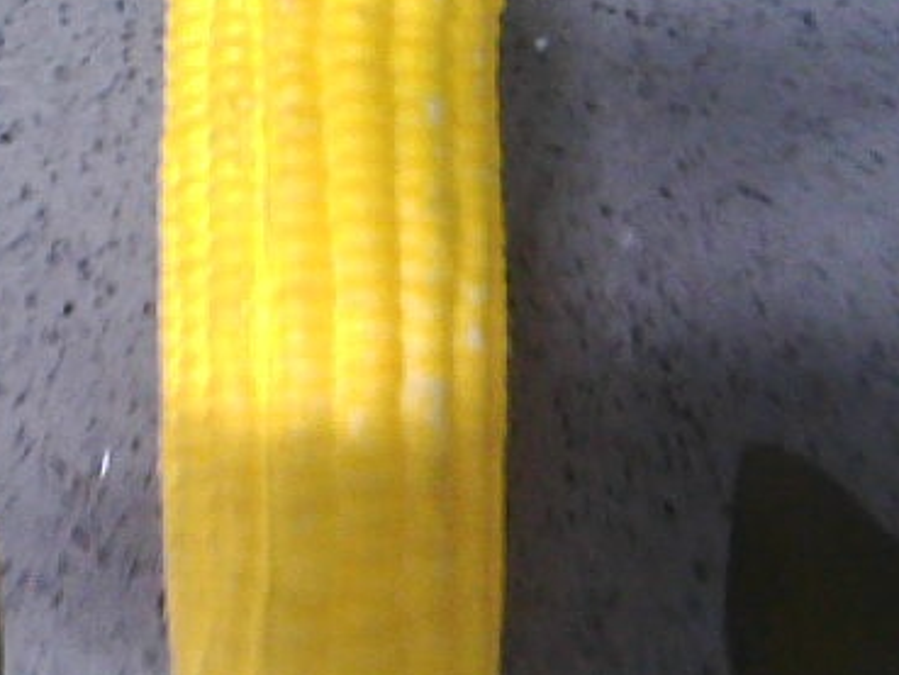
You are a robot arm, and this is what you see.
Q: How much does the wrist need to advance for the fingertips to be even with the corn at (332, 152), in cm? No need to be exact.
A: 5
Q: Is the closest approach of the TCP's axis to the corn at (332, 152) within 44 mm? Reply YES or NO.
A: YES
